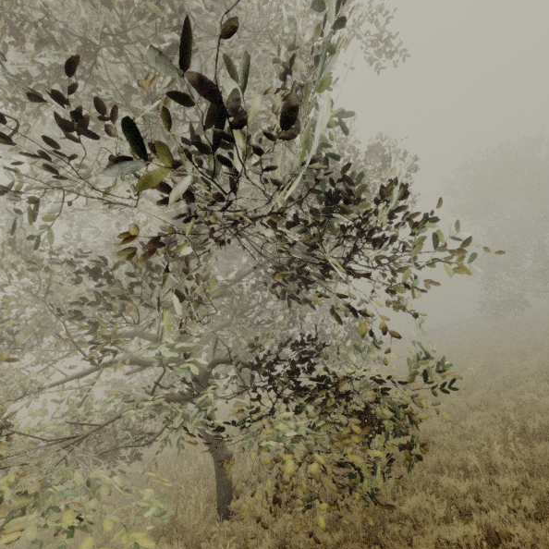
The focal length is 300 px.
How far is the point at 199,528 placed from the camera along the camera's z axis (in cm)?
631

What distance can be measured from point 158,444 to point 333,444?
12.3m

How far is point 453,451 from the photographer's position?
22.9 feet

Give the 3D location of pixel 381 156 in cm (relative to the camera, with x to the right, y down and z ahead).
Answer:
(338, -373, 923)

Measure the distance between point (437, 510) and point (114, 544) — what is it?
21.9 feet

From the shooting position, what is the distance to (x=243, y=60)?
1315 mm

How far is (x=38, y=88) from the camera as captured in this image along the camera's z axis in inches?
141

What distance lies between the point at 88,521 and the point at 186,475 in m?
6.58

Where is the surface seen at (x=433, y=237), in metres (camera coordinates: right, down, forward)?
(1.70, -0.39, 3.11)

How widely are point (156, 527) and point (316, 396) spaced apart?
6.09 metres

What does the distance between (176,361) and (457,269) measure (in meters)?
6.23

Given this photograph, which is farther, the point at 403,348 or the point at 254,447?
the point at 403,348

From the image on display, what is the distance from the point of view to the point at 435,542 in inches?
177

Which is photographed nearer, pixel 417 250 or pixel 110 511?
pixel 417 250

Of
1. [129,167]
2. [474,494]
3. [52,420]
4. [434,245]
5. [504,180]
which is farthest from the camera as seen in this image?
[504,180]

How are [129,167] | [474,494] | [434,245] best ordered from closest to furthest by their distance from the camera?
1. [129,167]
2. [434,245]
3. [474,494]

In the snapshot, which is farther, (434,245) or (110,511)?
(110,511)

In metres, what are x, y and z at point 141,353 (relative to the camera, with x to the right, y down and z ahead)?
(-1.89, 1.13, 4.29)

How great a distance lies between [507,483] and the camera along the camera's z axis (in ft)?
17.0

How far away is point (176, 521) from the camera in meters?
6.47

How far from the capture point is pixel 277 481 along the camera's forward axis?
3.93 metres

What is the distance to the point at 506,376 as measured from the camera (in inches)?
470
